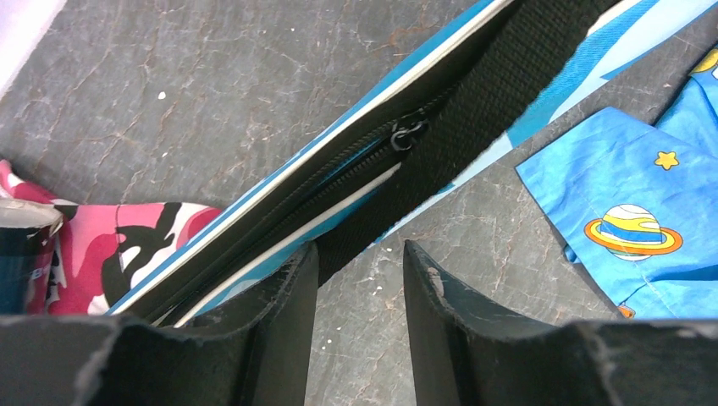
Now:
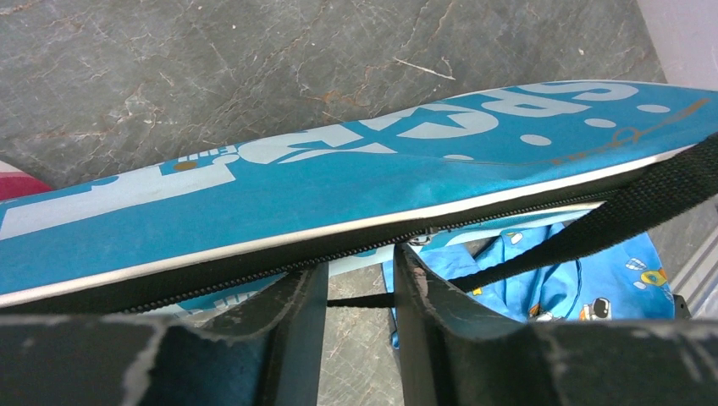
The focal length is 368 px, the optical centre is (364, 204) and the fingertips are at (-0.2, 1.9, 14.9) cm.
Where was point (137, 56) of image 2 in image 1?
[241, 94]
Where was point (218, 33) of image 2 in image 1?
[283, 42]
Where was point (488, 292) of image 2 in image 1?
[689, 157]
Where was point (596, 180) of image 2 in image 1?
out of view
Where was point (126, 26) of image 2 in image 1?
[227, 78]
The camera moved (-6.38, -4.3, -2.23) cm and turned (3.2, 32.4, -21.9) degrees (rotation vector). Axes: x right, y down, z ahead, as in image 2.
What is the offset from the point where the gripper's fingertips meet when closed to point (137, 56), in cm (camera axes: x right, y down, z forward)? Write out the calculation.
Match in image 1: (241, 94)
Lens distortion: small
Corrected for the turn = (241, 94) rotated by (-3.2, -32.4, 21.9) degrees = (11, -27)
Disparity in x = 11 - 137 = -126 px
Pixels from centre = 11 - 364 = -353 px
Depth = (focal length * move right - pixels from centre * move ahead) / disparity = (368 * (-6.38) - (-353) * (-2.23)) / (-126) = (-2347.84 - 787.19) / (-126) = -3135.03 / (-126) = 24.9 cm
Right of the camera ~ -15.6 cm
Down from the camera ~ -10.2 cm
From the fingertips = (right, down, depth) - fingertips = (-15.6, -10.2, 24.9) - (-0.2, 1.9, 14.9) = (-15.4, -12.1, 10.0) cm
Between the fingers? no
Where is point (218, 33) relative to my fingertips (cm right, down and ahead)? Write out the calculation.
Match in image 1: (283, 42)
Lens distortion: small
Corrected for the turn = (283, 42) rotated by (-3.2, -32.4, 21.9) degrees = (109, -45)
Disparity in x = 109 - 218 = -109 px
Pixels from centre = 109 - 364 = -255 px
Depth = (focal length * move right - pixels from centre * move ahead) / disparity = (368 * (-6.38) - (-255) * (-2.23)) / (-109) = (-2347.84 - 568.65) / (-109) = -2916.49 / (-109) = 26.8 cm
Right of the camera ~ -10.8 cm
Down from the camera ~ -12.6 cm
From the fingertips = (right, down, depth) - fingertips = (-10.8, -12.6, 26.8) - (-0.2, 1.9, 14.9) = (-10.6, -14.5, 11.9) cm
Between the fingers? no
